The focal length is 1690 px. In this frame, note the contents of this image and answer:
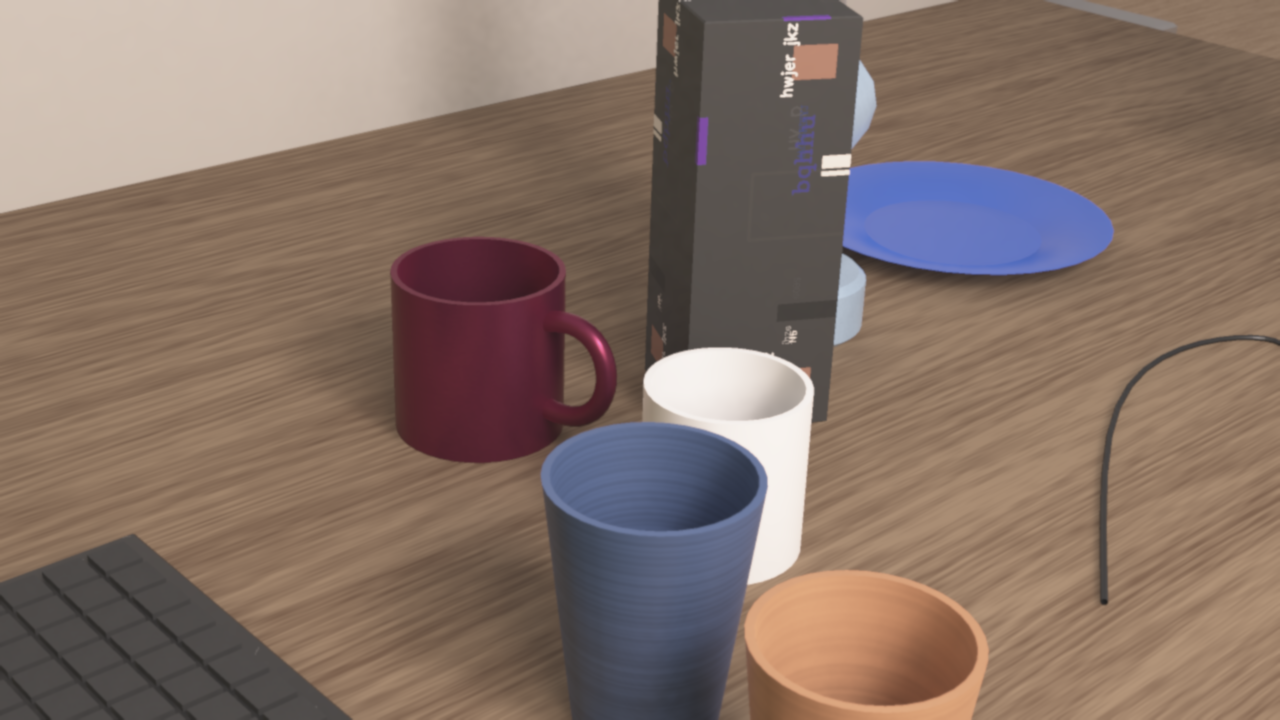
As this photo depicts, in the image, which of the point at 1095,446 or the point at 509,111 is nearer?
the point at 1095,446

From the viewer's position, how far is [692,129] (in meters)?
0.763

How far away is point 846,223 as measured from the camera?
105.8 centimetres

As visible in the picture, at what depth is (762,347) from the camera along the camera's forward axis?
0.810 meters

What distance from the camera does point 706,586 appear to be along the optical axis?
56.7cm

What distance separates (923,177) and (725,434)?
0.506 m

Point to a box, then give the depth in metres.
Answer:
[751,179], 0.770 metres

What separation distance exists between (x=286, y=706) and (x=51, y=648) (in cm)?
9.8

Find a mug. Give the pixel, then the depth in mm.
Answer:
(487, 351), 766 mm

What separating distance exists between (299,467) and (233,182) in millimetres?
388

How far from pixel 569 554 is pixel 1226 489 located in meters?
0.371

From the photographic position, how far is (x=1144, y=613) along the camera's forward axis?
0.697 metres

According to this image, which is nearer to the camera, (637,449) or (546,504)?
(546,504)

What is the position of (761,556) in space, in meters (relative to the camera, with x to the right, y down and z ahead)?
(0.050, 0.082, 0.703)

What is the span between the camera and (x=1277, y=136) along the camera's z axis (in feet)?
4.181

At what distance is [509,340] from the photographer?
767mm

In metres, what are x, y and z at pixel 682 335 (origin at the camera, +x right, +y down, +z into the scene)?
(0.020, -0.012, 0.808)

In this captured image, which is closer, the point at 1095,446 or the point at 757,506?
the point at 757,506

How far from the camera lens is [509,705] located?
0.629 metres
